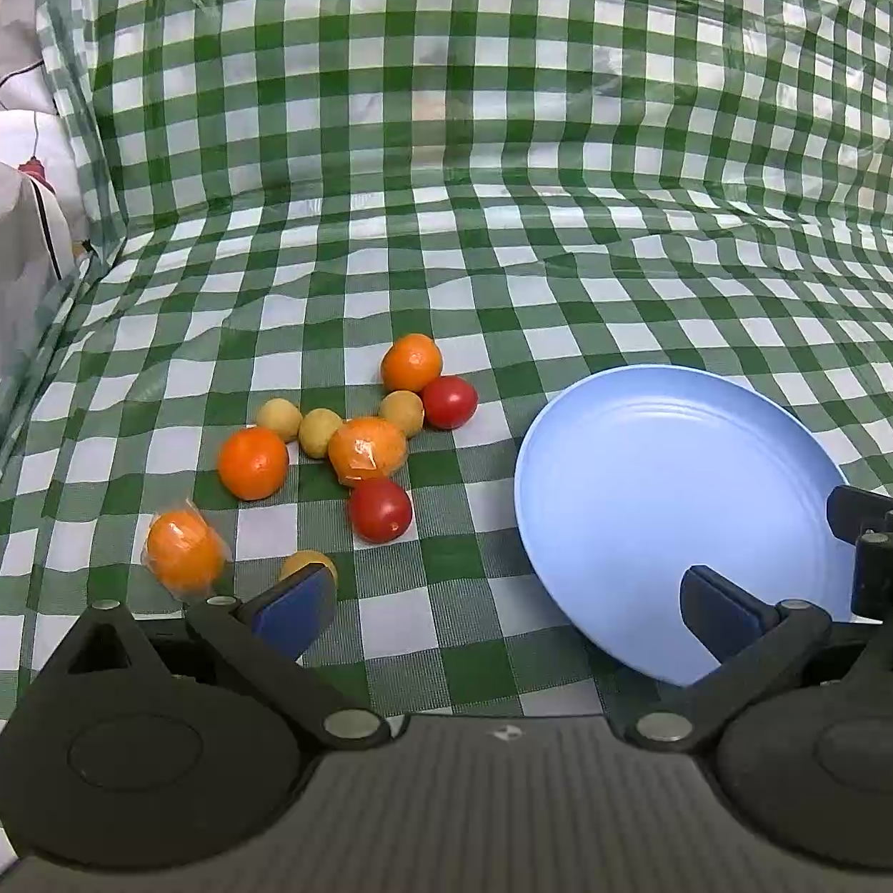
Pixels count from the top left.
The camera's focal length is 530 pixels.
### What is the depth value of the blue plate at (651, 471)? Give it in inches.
11.5

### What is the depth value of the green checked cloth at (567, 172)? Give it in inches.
20.6

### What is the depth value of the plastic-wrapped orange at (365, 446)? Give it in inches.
10.3

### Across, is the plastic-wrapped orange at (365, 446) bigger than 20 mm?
yes

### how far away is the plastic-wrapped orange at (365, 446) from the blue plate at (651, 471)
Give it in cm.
15.6

